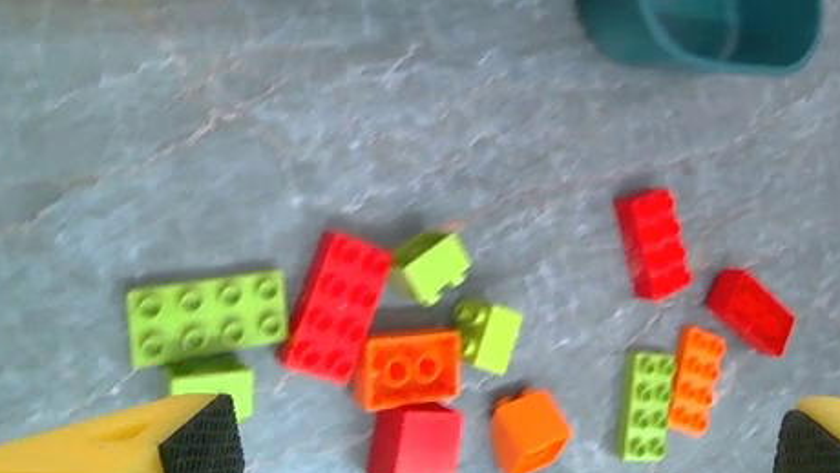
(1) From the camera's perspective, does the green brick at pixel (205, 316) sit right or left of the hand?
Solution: left
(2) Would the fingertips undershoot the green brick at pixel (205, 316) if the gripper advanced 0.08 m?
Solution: yes
